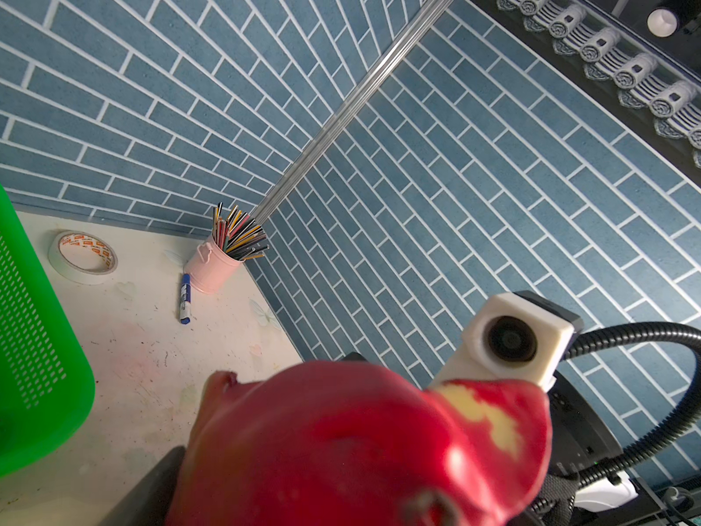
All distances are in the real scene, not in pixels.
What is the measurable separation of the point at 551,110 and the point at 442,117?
206 mm

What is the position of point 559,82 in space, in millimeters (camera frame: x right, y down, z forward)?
(412, -336, 688)

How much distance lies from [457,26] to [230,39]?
0.53m

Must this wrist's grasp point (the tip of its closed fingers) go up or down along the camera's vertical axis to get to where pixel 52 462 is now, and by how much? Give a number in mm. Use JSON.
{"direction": "down", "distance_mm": 148}

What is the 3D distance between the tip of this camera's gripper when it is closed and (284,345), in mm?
720

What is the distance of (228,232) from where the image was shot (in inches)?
24.09

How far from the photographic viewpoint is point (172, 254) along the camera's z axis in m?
0.64

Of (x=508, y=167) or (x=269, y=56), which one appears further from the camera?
(x=508, y=167)

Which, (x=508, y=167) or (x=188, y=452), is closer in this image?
(x=188, y=452)

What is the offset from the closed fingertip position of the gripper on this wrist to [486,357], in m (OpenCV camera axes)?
(0.071, -0.019, 0.044)

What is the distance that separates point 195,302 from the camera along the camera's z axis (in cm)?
60.8

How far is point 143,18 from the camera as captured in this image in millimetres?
407

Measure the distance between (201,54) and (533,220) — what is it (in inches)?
27.77

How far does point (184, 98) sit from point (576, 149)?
763 mm

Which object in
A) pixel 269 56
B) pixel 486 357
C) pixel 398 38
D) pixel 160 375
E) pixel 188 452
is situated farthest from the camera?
pixel 398 38

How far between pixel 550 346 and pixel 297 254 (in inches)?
31.51

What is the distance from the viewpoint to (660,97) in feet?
2.04

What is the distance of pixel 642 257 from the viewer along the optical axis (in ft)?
2.06

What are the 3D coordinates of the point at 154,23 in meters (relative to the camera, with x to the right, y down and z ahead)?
(-0.288, -0.323, 0.419)

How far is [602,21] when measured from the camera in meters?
0.67

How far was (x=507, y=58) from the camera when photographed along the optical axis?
72.1cm

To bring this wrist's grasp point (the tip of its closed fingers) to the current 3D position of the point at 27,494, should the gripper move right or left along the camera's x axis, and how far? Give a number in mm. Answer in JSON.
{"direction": "left", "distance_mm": 316}

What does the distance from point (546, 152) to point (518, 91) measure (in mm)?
137

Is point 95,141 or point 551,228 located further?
point 551,228

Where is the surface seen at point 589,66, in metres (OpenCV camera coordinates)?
(0.449, -0.348, 0.666)

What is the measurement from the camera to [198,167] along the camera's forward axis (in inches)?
25.60

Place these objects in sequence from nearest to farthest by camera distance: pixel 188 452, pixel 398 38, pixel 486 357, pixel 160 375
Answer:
pixel 188 452 < pixel 486 357 < pixel 160 375 < pixel 398 38
